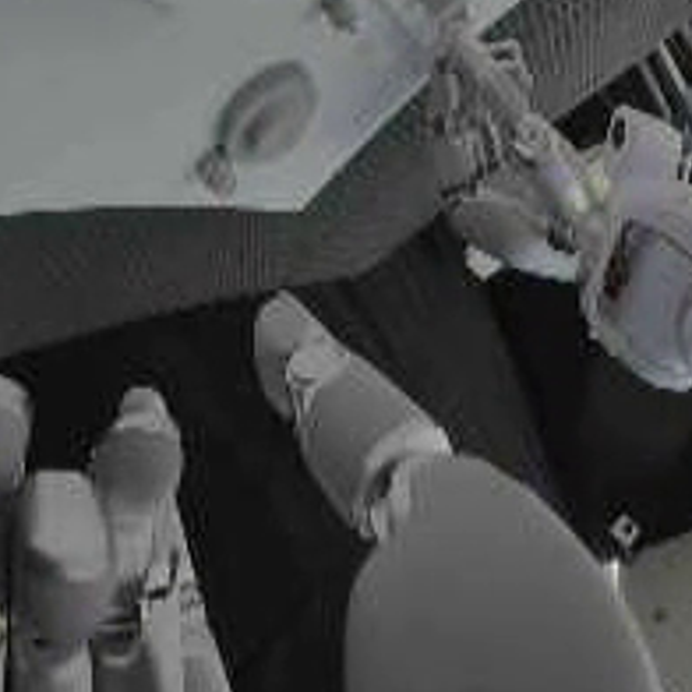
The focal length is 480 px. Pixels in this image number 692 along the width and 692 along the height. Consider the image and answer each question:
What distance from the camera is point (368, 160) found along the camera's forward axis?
0.461 metres

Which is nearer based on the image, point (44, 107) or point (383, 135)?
point (44, 107)

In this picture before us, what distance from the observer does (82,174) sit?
0.211 metres

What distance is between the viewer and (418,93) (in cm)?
39.1

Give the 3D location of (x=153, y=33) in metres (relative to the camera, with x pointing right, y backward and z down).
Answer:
(-0.071, -0.174, -0.106)

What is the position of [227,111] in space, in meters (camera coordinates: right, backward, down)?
(-0.059, -0.249, -0.104)

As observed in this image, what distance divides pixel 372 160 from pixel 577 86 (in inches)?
13.48

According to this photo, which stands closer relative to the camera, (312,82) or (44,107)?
(44,107)

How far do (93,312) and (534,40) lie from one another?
1.408ft

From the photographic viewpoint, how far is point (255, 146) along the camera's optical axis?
26.4 centimetres

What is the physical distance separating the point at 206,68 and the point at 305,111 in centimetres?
7.5

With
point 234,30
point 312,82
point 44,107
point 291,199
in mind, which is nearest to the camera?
point 44,107

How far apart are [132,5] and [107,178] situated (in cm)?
9.1

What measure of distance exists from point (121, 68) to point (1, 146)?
0.055 metres

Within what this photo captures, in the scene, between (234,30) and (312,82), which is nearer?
(234,30)

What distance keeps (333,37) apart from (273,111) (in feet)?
0.159

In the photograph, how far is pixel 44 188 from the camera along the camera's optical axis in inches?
7.79

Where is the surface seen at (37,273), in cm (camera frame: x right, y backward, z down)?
(-18.3, -25.3, -4.4)

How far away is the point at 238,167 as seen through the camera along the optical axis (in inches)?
12.29

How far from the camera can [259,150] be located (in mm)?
269

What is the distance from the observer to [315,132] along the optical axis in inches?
13.37

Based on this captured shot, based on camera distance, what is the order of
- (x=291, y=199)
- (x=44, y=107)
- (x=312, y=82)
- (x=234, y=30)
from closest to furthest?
(x=44, y=107)
(x=234, y=30)
(x=312, y=82)
(x=291, y=199)

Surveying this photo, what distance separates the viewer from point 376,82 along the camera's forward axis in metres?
0.332
